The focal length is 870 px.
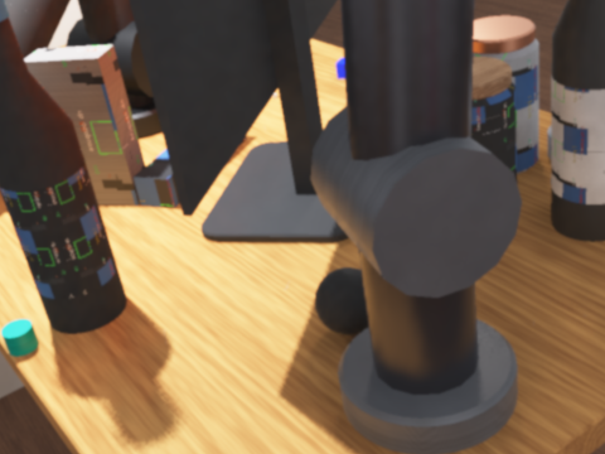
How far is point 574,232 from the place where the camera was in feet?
2.652

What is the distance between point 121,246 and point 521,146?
0.435m

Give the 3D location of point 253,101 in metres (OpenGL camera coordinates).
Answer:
(-0.046, 0.118, -0.819)

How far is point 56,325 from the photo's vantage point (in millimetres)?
801

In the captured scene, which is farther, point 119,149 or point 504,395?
point 119,149

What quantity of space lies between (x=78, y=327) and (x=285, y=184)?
0.961 feet

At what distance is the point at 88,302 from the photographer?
0.783 meters

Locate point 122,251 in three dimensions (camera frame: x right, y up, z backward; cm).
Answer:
(-19.0, -2.6, -91.6)

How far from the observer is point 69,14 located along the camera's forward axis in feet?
5.219

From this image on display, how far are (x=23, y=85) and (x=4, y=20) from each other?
0.052 meters

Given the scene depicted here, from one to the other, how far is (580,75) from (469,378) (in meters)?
0.284

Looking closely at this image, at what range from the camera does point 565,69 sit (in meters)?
0.738

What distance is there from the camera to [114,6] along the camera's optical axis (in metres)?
1.108

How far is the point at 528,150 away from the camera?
92.0cm

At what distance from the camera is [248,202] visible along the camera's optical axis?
948 mm

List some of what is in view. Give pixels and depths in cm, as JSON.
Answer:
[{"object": "box", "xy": [95, 115], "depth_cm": 95.1}, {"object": "bottle", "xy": [44, 183], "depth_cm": 72.1}, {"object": "monitor", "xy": [231, 32], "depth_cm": 76.2}, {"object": "cylinder", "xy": [19, 337], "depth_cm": 77.0}]
